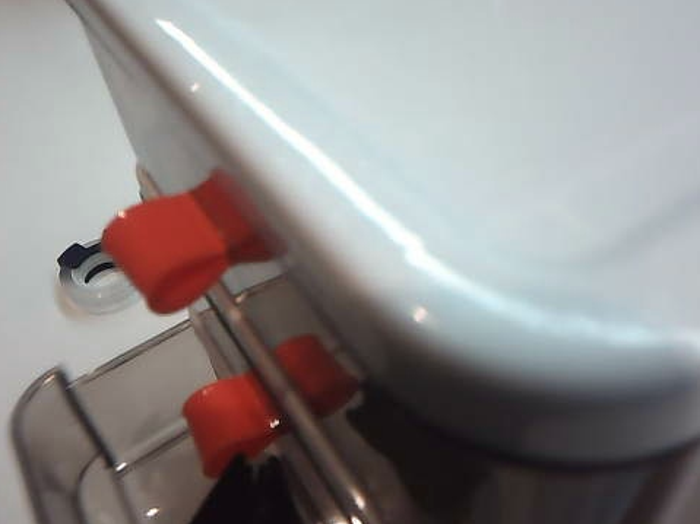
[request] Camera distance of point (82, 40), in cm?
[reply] Estimated at 63.1 cm.
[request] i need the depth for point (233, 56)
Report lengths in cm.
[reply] That's 7.6 cm.
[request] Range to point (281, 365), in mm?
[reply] Looks like 104 mm.
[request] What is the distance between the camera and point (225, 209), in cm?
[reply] Looks like 9.4 cm.
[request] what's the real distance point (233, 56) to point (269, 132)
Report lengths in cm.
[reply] Roughly 1.6 cm in a straight line.
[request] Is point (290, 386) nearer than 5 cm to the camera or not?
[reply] No.
